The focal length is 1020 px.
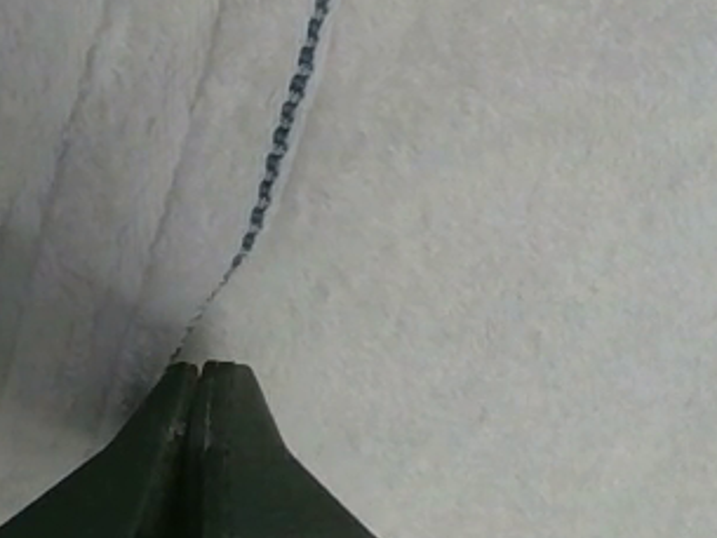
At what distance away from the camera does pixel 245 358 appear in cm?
15.8

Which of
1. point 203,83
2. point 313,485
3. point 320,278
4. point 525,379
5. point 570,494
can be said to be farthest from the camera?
point 570,494

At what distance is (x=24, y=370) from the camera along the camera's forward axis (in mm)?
140

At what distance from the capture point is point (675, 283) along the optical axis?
0.663ft

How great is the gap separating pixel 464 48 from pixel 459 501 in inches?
3.87

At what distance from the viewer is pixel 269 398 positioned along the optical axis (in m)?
0.17

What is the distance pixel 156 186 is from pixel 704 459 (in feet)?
0.53

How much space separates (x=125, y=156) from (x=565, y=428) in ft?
0.39

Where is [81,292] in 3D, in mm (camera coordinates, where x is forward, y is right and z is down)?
(138, -38, 3)

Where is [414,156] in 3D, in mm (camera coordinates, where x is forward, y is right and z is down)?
(154, 8, -17)

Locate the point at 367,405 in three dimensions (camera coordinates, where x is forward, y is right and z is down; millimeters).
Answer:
(178, 1, 23)

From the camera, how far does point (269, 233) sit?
14.8cm

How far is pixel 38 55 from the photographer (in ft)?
0.39

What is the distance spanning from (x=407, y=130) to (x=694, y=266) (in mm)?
79

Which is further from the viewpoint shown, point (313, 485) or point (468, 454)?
point (468, 454)

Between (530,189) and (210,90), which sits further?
(530,189)

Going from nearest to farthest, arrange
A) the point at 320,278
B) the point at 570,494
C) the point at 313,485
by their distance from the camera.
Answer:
the point at 313,485 → the point at 320,278 → the point at 570,494

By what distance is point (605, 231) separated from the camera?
184 mm

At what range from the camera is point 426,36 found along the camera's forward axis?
0.471 ft

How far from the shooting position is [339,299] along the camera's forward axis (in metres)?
0.16

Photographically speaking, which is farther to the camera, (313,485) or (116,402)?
(116,402)

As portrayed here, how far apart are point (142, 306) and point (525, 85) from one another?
0.217 feet

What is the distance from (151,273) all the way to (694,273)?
0.11 meters
